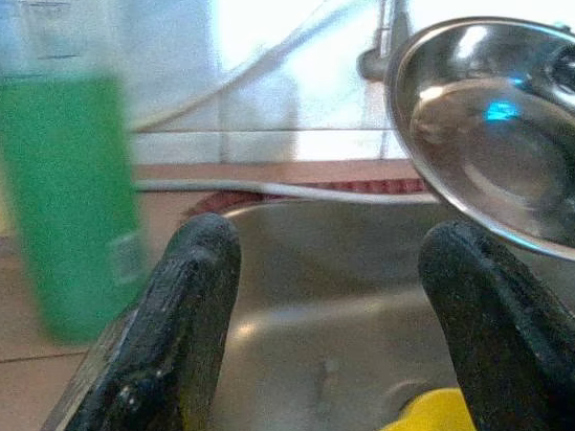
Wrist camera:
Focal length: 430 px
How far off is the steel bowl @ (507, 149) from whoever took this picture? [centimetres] In camera coordinates, the steel bowl @ (507, 149) has a depth of 22 cm.
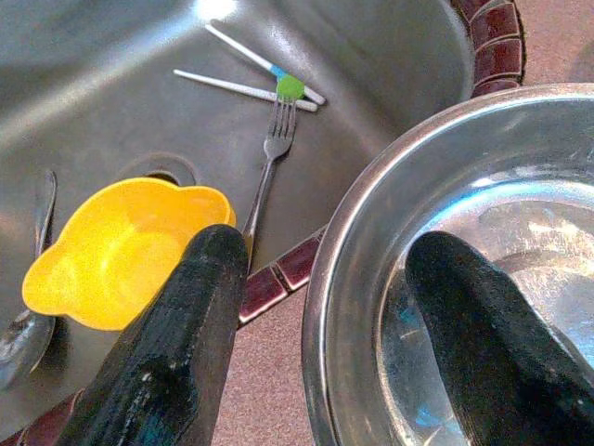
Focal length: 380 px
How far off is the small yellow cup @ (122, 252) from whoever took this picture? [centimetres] In camera coordinates, the small yellow cup @ (122, 252) has a depth of 27 cm.
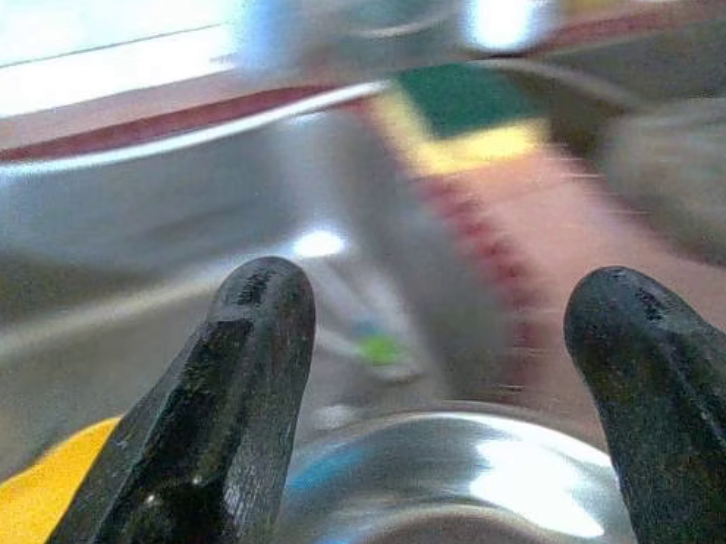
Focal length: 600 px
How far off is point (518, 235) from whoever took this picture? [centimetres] In camera coordinates, point (518, 235) has a depth of 30 cm.
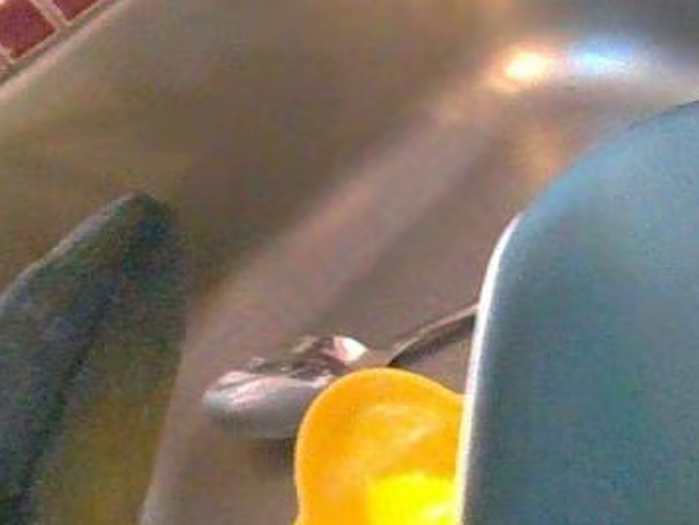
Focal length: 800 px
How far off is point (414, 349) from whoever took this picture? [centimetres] In camera coordinates, point (414, 349) has a depth of 30 cm.
